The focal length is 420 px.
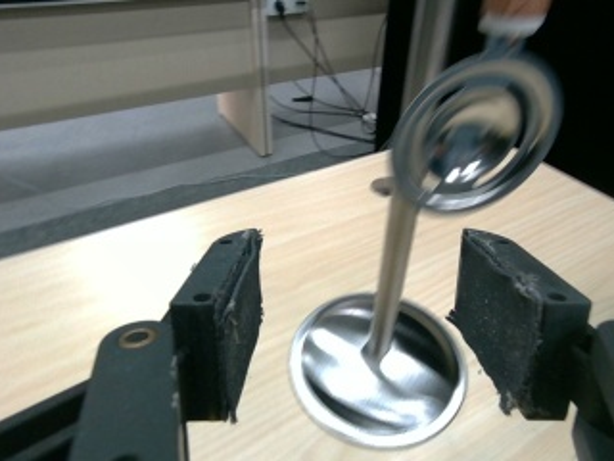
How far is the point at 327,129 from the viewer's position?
2308 mm

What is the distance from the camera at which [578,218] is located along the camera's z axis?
518mm

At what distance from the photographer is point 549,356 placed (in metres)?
0.071

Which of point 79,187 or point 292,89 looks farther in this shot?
point 292,89

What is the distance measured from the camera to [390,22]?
4.407 feet

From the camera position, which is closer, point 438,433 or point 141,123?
point 438,433

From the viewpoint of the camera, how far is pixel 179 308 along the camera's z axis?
70 millimetres

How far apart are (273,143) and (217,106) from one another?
21.92 inches

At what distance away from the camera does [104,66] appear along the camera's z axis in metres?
1.548

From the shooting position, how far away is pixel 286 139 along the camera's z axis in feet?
7.437

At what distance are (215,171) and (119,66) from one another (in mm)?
621

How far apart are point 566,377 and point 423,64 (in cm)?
16.5

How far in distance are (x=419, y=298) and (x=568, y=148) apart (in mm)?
893

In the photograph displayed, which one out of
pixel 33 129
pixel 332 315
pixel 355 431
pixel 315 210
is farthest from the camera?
pixel 33 129

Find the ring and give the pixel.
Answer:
(476, 135)

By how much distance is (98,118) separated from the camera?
8.136ft

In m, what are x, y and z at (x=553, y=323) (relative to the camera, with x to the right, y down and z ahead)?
(0.042, 0.016, 0.069)

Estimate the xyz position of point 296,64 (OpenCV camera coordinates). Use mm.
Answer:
(-46, -740, 1860)
